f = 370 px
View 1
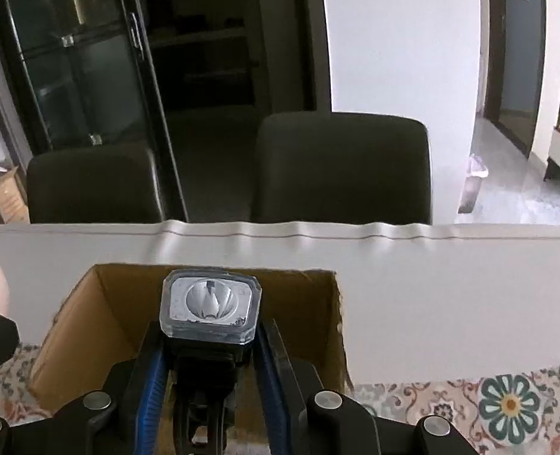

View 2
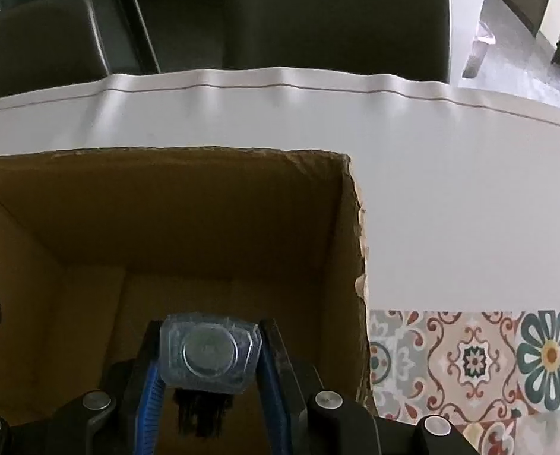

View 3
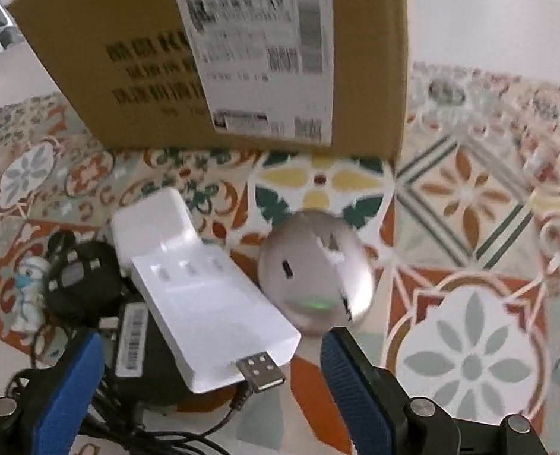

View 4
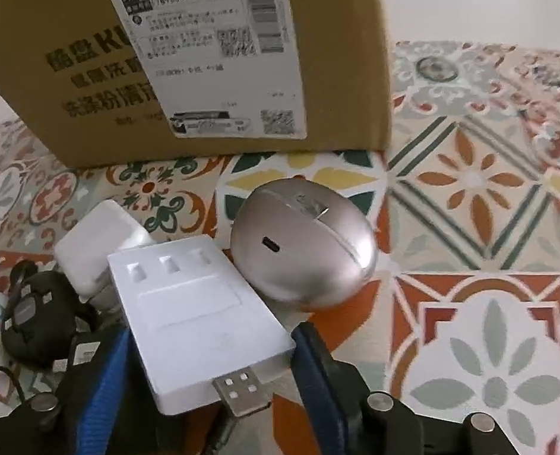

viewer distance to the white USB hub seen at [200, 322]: 0.1 m
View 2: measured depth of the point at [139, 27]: 1.3 m
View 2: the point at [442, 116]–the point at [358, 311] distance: 0.4 m
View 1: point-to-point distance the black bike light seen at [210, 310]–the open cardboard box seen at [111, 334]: 0.3 m
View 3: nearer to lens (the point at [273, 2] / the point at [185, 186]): the point at [273, 2]
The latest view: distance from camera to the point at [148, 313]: 0.1 m
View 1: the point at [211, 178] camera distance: 2.2 m
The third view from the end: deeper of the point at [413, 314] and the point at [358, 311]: the point at [413, 314]
